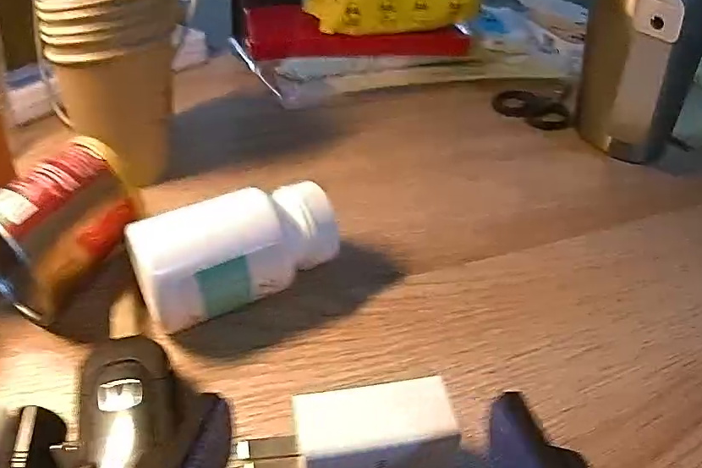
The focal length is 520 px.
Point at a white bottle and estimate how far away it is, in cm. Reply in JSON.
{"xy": [233, 252], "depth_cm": 17.6}
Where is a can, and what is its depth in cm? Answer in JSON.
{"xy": [55, 235], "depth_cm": 16.9}
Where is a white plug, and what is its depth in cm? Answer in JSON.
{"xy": [385, 447], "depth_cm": 12.3}
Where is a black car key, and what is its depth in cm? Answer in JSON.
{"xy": [123, 396], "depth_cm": 14.8}
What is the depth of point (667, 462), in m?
0.151
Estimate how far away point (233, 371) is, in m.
0.178
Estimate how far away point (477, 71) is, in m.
0.401
